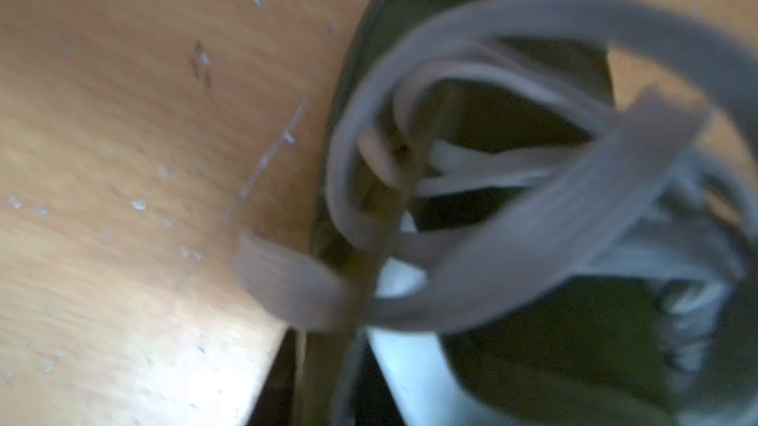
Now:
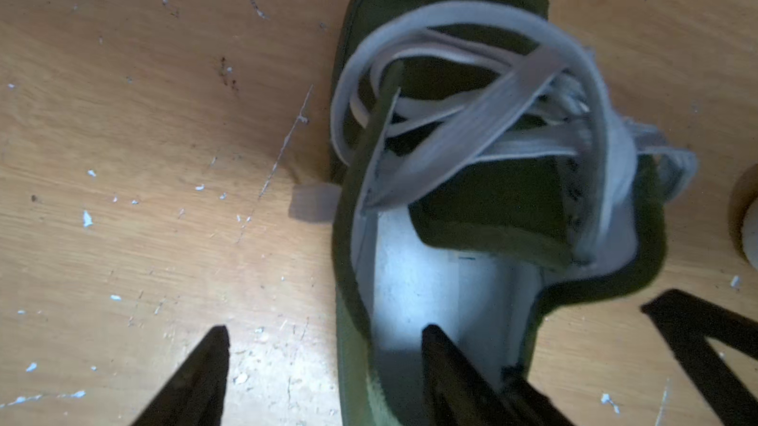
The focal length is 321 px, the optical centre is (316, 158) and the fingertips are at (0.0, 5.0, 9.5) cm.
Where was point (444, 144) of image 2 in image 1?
[522, 238]
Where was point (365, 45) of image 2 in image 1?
[395, 53]
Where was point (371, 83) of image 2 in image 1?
[395, 108]
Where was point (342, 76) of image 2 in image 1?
[355, 94]
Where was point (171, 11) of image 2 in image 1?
out of view
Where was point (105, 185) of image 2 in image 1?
[6, 183]
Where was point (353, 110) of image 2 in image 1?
[362, 145]
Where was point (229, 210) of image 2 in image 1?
[174, 242]
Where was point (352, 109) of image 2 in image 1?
[362, 143]
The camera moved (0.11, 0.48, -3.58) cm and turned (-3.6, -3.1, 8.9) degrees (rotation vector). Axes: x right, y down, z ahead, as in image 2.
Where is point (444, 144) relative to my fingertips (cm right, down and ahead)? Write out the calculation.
Same point in image 1: (522, 238)
Lens distortion: small
With the camera's turn undone = (522, 238) rotated by (3.6, 3.1, -8.9) degrees = (554, 185)
Parallax in x = 554 - 444 = 110 px
Pixels from centre = 554 - 316 = 238 px
Depth = (focal length * move right - pixels from centre * move ahead) / parallax = (321 * 0.11 - 238 * (-3.58)) / 110 = (35.31 - (-852.04)) / 110 = 887.35 / 110 = 8.1 cm
Right of the camera = (x - centre x) * depth / focal length = (444 - 316) * 8.1 / 321 = 3.2 cm
Down from the camera = (y - centre y) * depth / focal length = (144 - 158) * 8.1 / 321 = -0.4 cm
From the fingertips = (right, down, depth) - fingertips = (3.2, -0.4, 8.1) - (0.0, 5.0, 9.5) = (3.2, -5.4, -1.4) cm
Is that point where the fingertips would close? no
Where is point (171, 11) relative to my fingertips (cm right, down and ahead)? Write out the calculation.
Same point in image 1: out of view, so can't triangulate
Depth by eye ~ 15.4 cm
Right of the camera ~ -7.0 cm
Down from the camera ~ -6.6 cm
From the fingertips = (right, down, depth) - fingertips = (-7.0, -6.6, 15.4) - (0.0, 5.0, 9.5) = (-7.0, -11.6, 5.9) cm
Is that point where the fingertips would close? no
